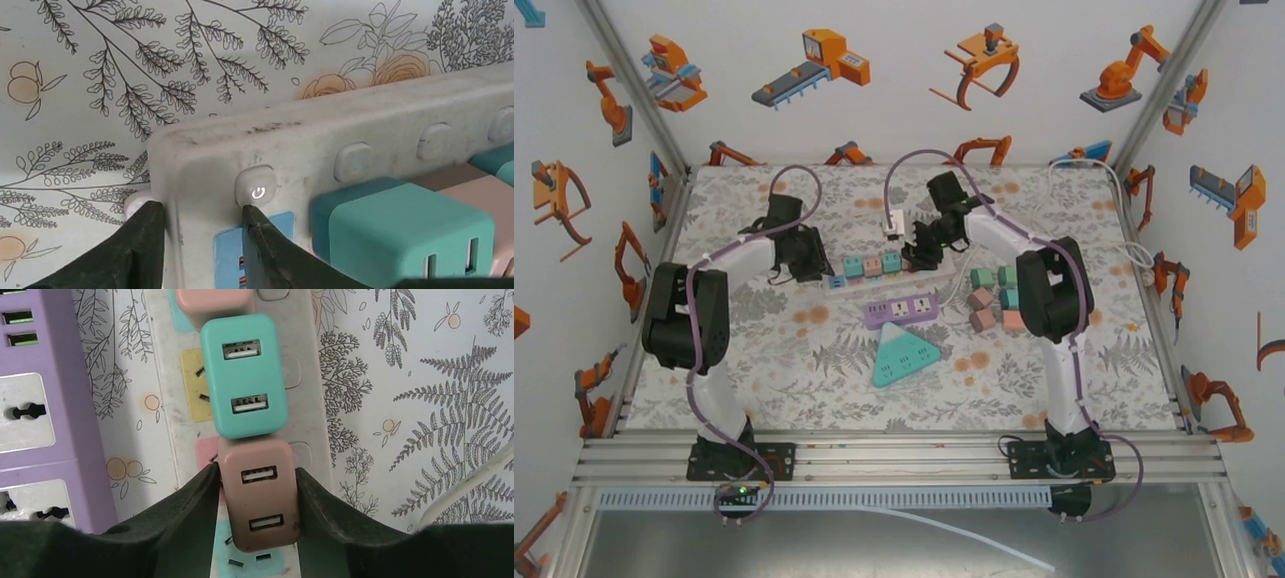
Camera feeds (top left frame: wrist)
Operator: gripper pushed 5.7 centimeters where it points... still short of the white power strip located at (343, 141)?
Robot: No.
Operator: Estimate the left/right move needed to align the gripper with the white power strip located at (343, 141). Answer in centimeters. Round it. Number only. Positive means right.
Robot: 5
